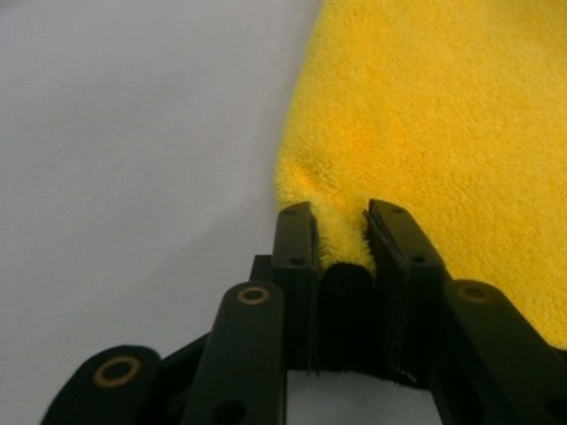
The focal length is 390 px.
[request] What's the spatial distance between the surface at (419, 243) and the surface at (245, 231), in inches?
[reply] Approximately 2.3 inches
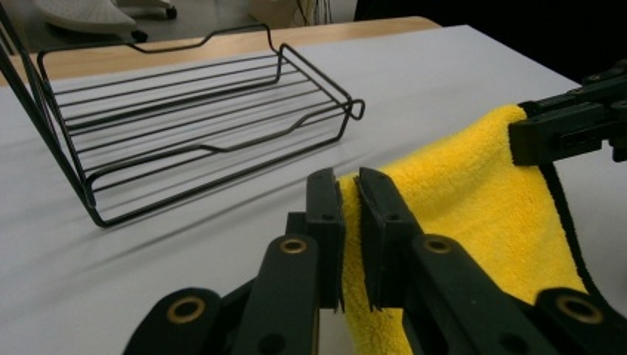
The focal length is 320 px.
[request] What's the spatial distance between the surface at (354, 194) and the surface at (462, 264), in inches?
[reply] Approximately 1.8 inches
